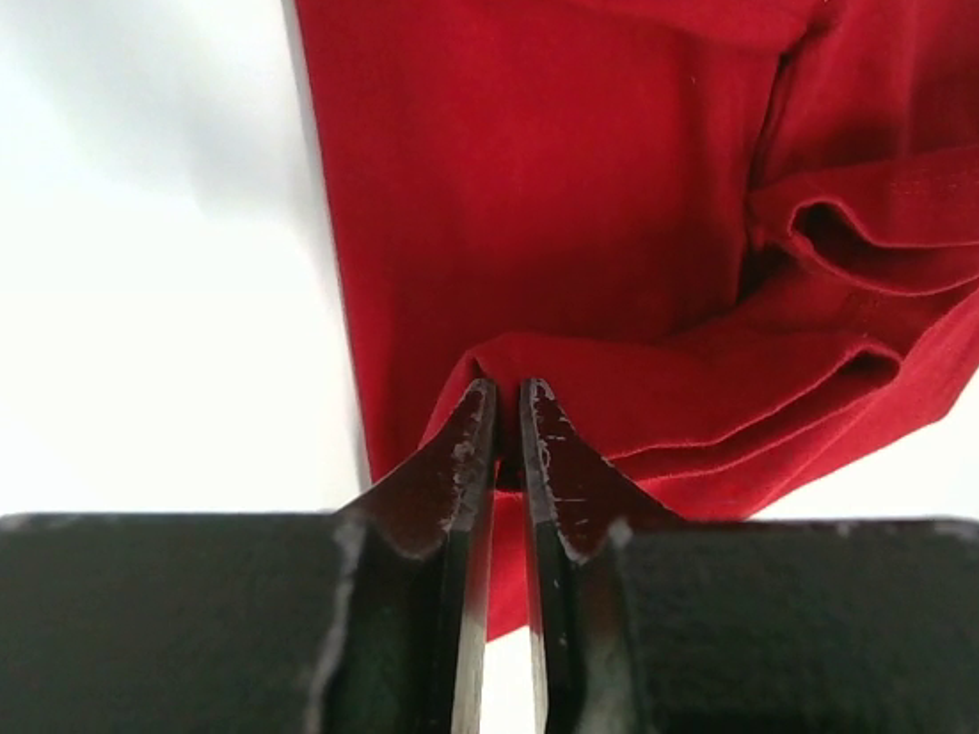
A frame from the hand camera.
<question>Tell me the gap between the fingertips and the dark red t-shirt at (617, 150). Answer in a sentence.</question>
<answer>Distance from the claw tips to the dark red t-shirt at (617, 150) is estimated at 7.5 centimeters.</answer>
